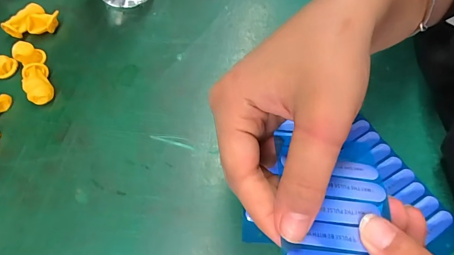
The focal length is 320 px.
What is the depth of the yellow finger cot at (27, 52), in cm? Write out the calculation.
Opposite edges: (12, 45), (44, 63)
Actual size ≈ 3.2 cm
Apparent size = √((44 - 12)² + (63 - 45)²) = 37 px
Distance from the camera = focal length × actual size / apparent size = 320 × 3.2 / 37 = 27.7 cm
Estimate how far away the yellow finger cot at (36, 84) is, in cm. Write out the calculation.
Opposite edges: (37, 63), (37, 105)
Actual size ≈ 3.6 cm
Apparent size = 105 - 63 = 42 px
Distance from the camera = focal length × actual size / apparent size = 320 × 3.6 / 42 = 27.4 cm
